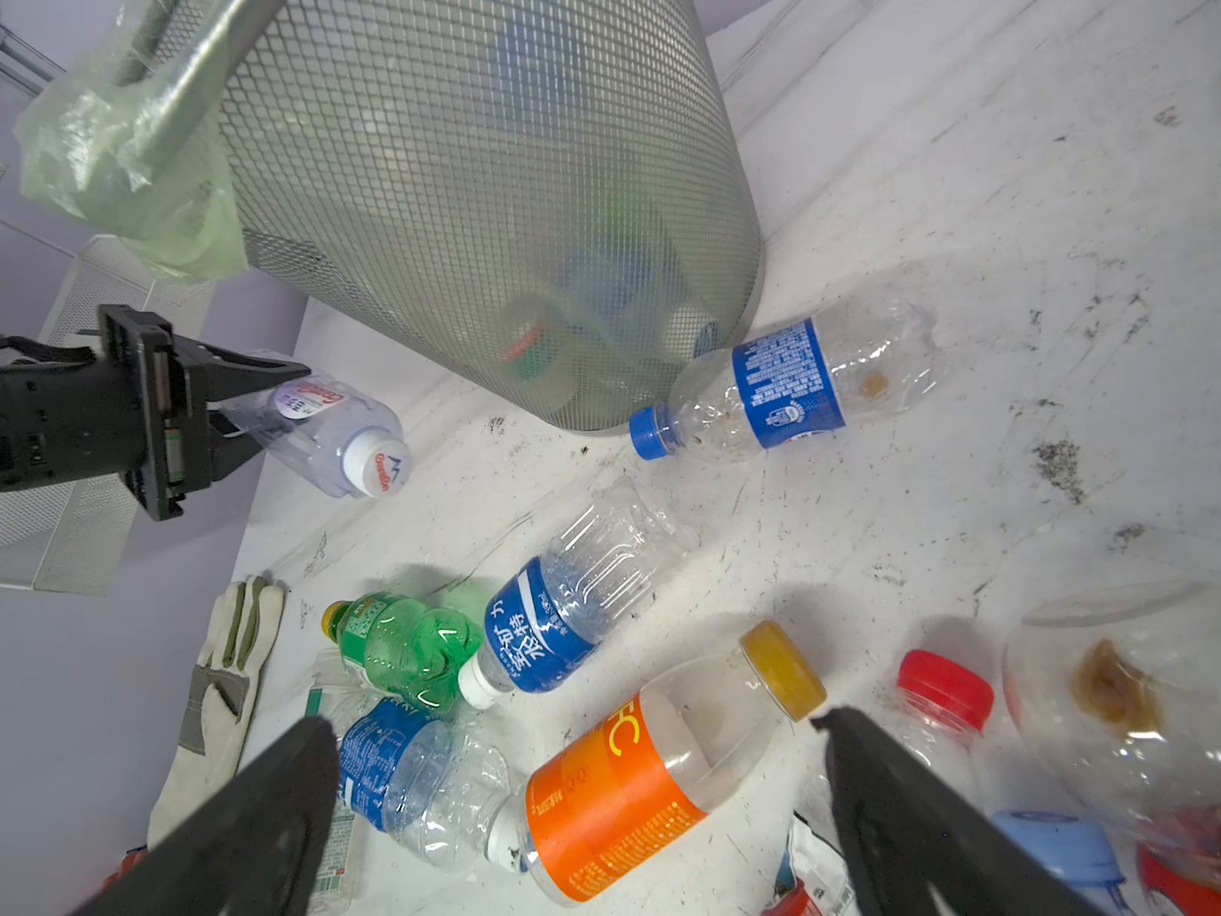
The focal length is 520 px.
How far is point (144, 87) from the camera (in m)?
0.130
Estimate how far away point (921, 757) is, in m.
0.223
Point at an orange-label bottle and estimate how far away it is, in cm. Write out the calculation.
Position in the image: (610, 809)
Edges: (537, 850), (663, 760)
Size in the image = √((663 - 537)² + (850 - 760)²) = 155 px
Actual size ≈ 7.4 cm
Depth = focal length · actual size / size in the image = 520 · 7.4 / 155 = 24.8 cm
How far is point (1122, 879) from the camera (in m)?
0.164
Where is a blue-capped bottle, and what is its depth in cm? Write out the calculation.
Position in the image: (849, 367)
Edges: (769, 334), (801, 437)
Size in the image = √((801 - 769)² + (437 - 334)²) = 108 px
Actual size ≈ 5.2 cm
Depth = focal length · actual size / size in the image = 520 · 5.2 / 108 = 25.0 cm
